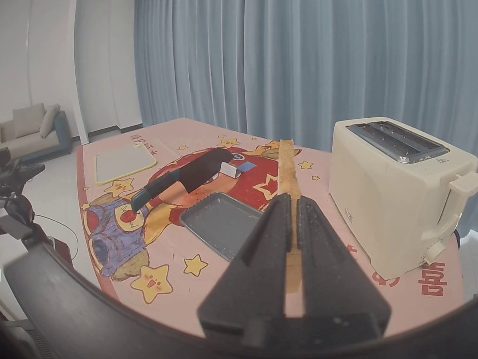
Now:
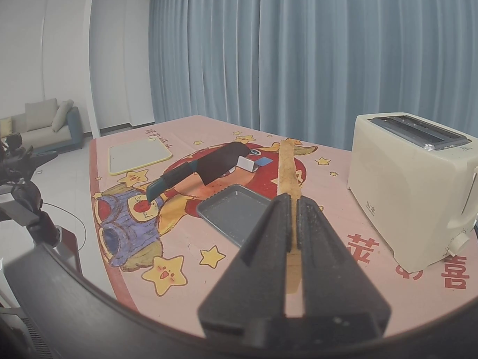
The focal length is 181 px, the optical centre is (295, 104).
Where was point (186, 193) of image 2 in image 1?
[170, 202]
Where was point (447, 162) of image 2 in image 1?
[419, 178]
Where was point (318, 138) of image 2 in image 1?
[304, 139]
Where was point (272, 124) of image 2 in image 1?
[259, 125]
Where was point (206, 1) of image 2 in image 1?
[191, 0]
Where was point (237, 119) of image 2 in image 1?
[224, 121]
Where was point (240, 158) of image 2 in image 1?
[223, 164]
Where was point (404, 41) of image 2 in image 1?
[389, 39]
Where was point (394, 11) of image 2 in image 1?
[379, 10]
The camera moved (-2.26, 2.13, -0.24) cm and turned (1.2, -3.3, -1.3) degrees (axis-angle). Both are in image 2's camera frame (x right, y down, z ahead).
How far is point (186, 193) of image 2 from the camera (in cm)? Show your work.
Match in image 1: (170, 202)
Lens distortion: too large to triangulate
Depth by eye ≈ 32.1 cm
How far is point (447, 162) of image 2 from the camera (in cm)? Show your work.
Match in image 1: (419, 178)
Lens distortion: too large to triangulate
Depth by eye ≈ 14.4 cm
